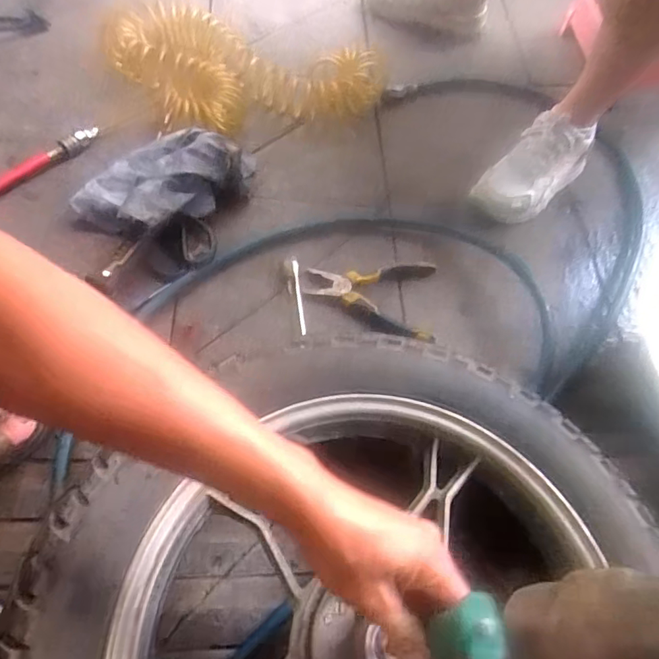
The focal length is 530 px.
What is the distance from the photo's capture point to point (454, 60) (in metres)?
1.084

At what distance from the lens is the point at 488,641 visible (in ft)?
0.900

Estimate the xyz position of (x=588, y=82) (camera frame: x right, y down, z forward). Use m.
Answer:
(0.349, -0.333, 0.711)

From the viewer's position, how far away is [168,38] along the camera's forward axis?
0.867 m

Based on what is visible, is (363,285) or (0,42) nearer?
(363,285)

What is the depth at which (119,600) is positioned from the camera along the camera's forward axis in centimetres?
38.7

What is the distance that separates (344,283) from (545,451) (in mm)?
325

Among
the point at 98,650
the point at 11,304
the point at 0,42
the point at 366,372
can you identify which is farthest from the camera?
the point at 0,42

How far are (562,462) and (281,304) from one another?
389mm

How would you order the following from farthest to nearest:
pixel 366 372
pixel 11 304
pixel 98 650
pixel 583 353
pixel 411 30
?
pixel 411 30
pixel 583 353
pixel 366 372
pixel 98 650
pixel 11 304

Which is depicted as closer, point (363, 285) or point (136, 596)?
point (136, 596)

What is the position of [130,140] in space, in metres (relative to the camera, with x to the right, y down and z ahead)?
(-0.282, -0.267, 0.748)

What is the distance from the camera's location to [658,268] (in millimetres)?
784

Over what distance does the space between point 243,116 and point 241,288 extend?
11.20 inches

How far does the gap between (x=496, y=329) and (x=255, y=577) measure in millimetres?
416

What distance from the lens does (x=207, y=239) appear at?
70.6cm

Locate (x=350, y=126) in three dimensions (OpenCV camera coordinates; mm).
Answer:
(35, -332, 866)

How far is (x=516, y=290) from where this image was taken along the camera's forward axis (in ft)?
2.358

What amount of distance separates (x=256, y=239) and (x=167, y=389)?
17.40 inches

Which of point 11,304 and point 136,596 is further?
point 136,596

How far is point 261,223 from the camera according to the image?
0.706 metres

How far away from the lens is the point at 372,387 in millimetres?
524

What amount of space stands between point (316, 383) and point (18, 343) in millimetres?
288
